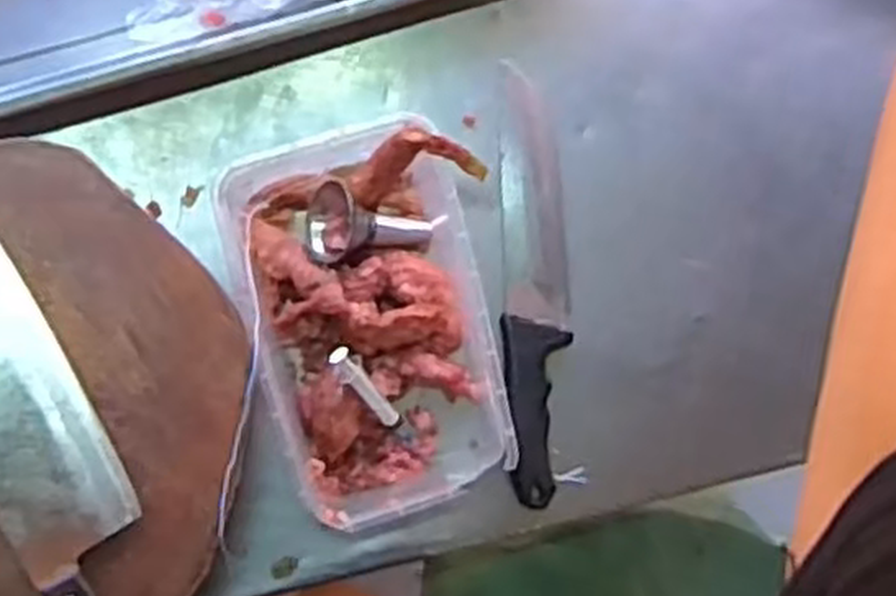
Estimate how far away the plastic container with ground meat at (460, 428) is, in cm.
71.8
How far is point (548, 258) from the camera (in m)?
0.75
